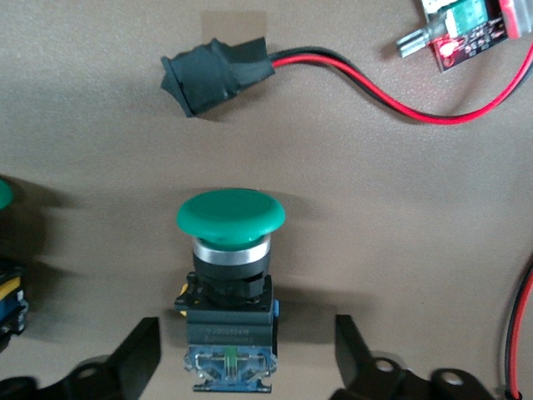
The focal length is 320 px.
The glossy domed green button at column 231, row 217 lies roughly 78 millimeters from the fingertips.
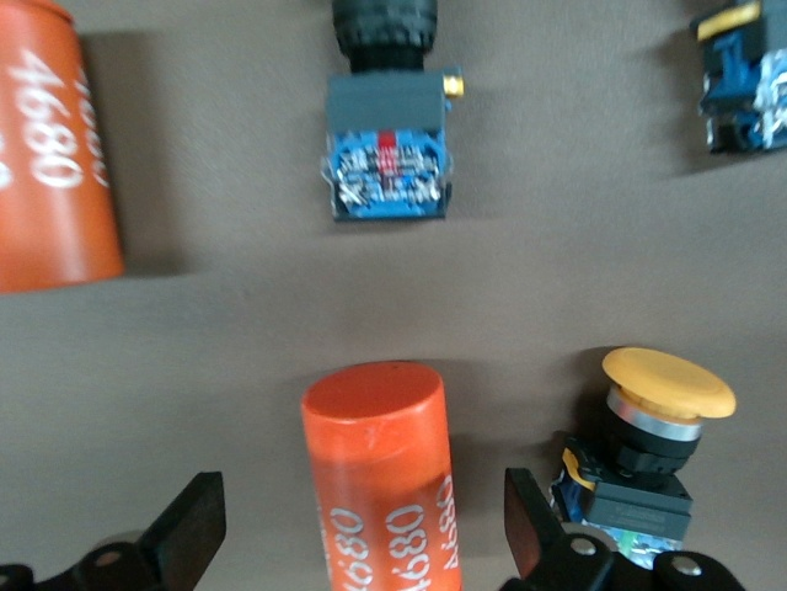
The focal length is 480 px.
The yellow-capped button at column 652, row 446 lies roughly 93 millimeters from the fingertips.
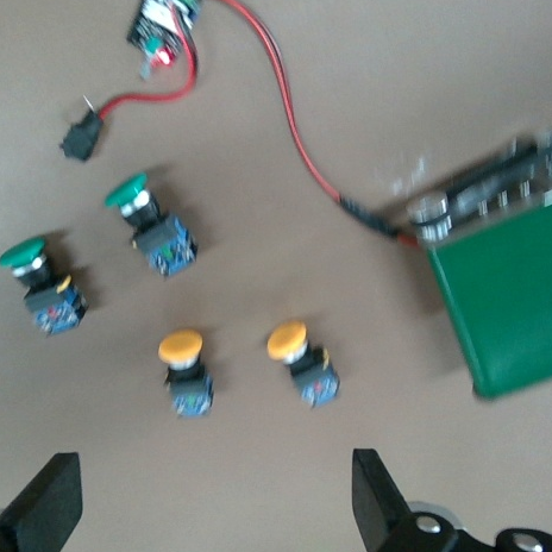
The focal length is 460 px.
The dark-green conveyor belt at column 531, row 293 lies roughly 279 millimeters from the fingertips.
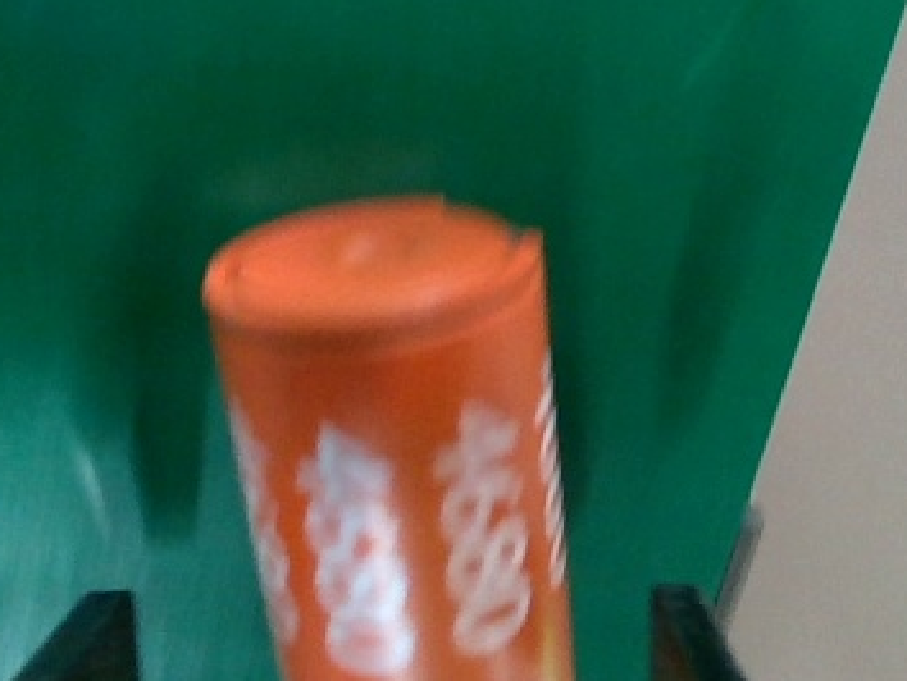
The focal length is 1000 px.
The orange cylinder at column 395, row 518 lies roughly 49 millimeters from the fingertips.
